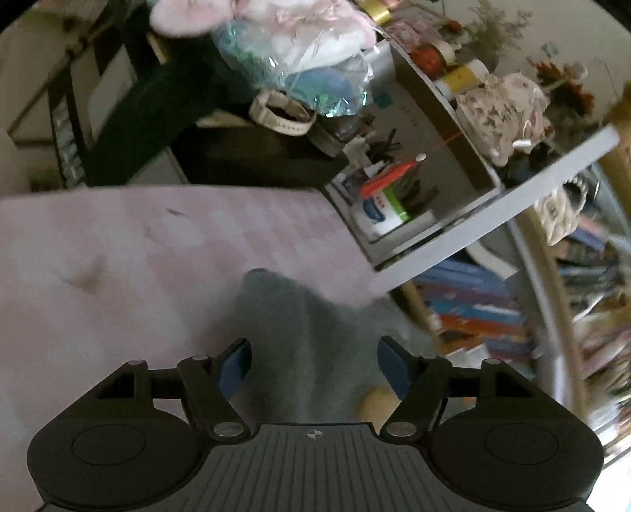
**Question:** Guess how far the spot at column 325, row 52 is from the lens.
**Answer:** ~27.3 cm

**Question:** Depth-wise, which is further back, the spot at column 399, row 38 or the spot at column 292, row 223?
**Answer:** the spot at column 399, row 38

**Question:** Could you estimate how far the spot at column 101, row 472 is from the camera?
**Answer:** ~3.7 cm

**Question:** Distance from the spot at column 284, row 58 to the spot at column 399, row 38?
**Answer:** ~39.4 cm

